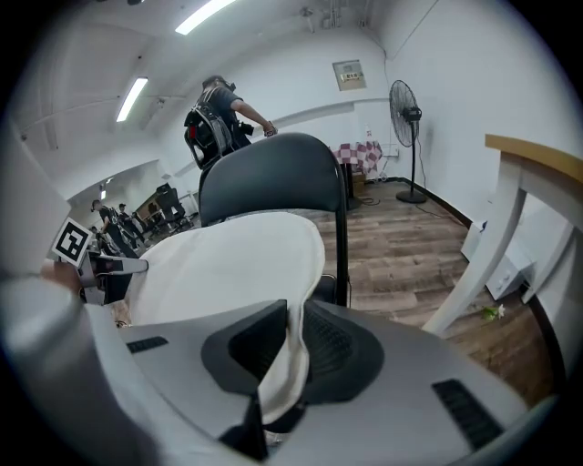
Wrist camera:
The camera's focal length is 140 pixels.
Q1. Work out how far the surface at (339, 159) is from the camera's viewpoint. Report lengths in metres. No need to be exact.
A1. 1.08 m, roughly.

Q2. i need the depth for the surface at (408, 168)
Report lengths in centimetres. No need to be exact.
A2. Roughly 176 cm from the viewpoint.

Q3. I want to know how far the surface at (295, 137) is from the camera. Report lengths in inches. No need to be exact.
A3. The depth is 10 in.

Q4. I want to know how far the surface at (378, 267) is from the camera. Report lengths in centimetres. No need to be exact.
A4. Somewhere near 79 cm.

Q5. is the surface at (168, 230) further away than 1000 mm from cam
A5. Yep.

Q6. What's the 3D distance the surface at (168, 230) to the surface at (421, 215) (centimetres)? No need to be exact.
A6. I'd say 544 cm.

